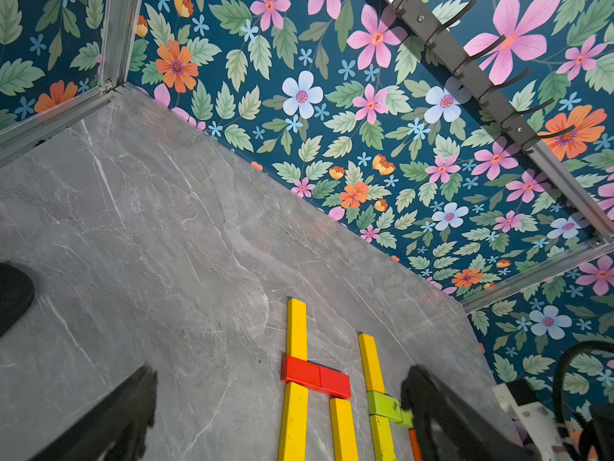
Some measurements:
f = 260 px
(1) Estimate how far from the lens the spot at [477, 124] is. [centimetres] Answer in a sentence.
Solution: Measured from the camera, the spot at [477, 124] is 57.1 centimetres away.
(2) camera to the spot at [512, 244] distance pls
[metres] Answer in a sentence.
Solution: Along the camera's viewing axis, the spot at [512, 244] is 0.761 metres out.
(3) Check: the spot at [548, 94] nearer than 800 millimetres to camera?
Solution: Yes
